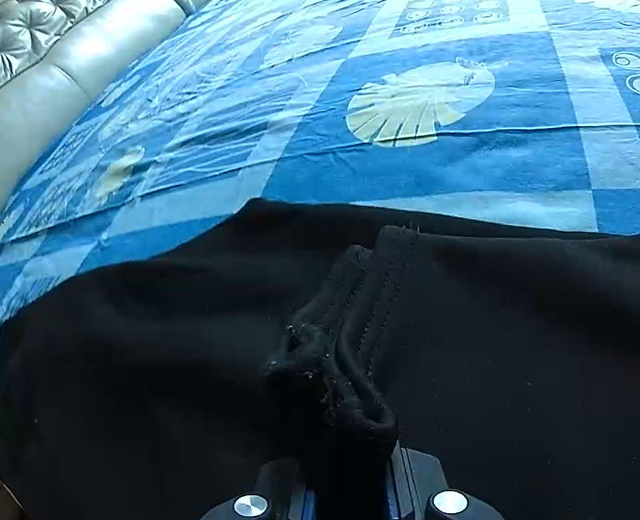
**Question:** Is the spot at pixel (185, 155) less than 0.2 m from the camera?
a: No
b: Yes
**Answer:** a: No

**Question:** Is the spot at pixel (155, 498) less than 0.3 m from the camera?
a: Yes
b: No
**Answer:** a: Yes

**Question:** Is the spot at pixel (431, 230) less than 0.09 m from the camera?
a: No
b: Yes
**Answer:** a: No

**Question:** Is the spot at pixel (539, 390) less than 0.2 m from the camera?
a: Yes
b: No
**Answer:** a: Yes

**Question:** Is the spot at pixel (318, 157) less than 0.1 m from the camera?
a: No
b: Yes
**Answer:** a: No

**Question:** Is the spot at pixel (83, 405) less than 0.1 m from the camera?
a: Yes
b: No
**Answer:** b: No

**Question:** Quick one: depth of the spot at pixel (470, 374)?
a: 0.244 m
b: 0.136 m
**Answer:** b: 0.136 m

